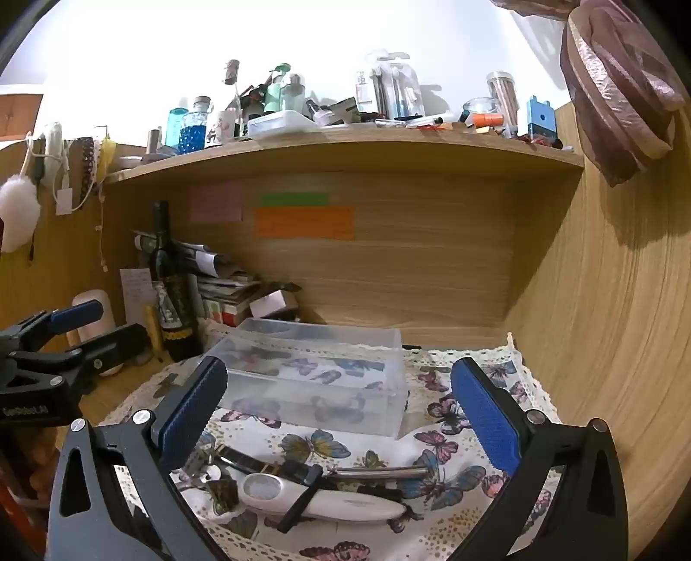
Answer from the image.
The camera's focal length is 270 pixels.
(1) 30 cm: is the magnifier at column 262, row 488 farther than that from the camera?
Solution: No
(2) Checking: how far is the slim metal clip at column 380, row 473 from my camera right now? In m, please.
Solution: About 0.220 m
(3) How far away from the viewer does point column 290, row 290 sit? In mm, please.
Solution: About 527 mm
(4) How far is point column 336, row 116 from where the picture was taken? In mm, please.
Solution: About 258 mm
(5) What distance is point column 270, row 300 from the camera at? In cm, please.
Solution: About 48.4 cm
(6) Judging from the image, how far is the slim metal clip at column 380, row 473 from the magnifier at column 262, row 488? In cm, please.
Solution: About 11.8 cm
